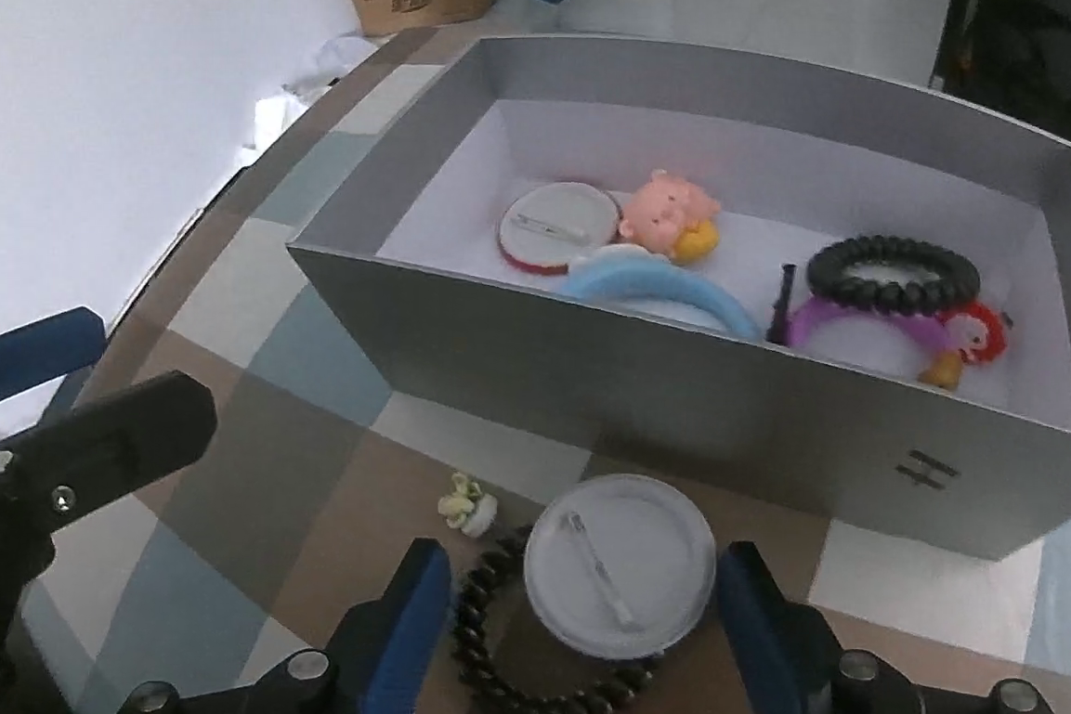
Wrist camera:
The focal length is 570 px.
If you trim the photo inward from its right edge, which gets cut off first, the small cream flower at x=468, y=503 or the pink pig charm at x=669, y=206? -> the pink pig charm
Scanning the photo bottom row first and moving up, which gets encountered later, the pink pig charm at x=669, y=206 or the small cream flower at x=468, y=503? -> the pink pig charm
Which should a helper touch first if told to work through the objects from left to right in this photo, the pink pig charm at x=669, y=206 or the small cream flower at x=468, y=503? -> the small cream flower
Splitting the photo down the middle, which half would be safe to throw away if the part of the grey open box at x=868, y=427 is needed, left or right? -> left
